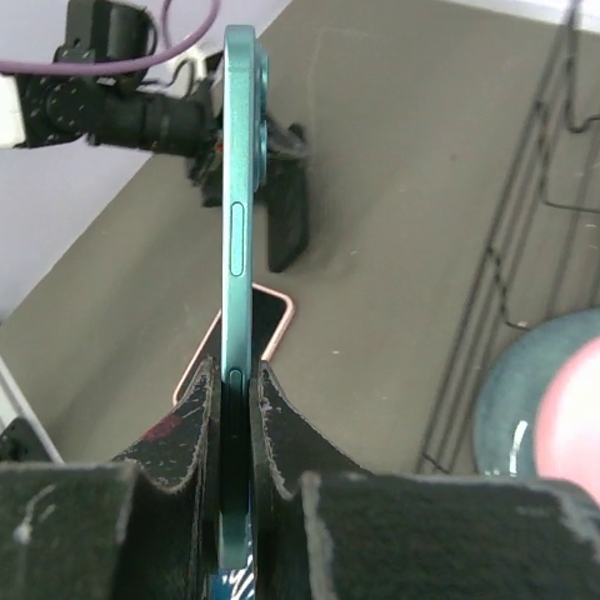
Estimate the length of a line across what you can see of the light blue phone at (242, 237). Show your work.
True span ≈ 12.4 cm
Opposite edges: (237, 568), (246, 27)
Span in pixels = √((246 - 237)² + (568 - 27)²) = 541 px
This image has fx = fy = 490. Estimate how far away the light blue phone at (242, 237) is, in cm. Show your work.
Distance from the camera = focal length · true span / span in pixels = 490 · 12.4 / 541 = 11.2 cm
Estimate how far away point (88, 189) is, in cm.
72.0
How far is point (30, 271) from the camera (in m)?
0.733
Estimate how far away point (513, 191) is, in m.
0.458
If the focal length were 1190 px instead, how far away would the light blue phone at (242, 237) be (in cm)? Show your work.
Distance from the camera = focal length · true span / span in pixels = 1190 · 12.4 / 541 = 27.3 cm
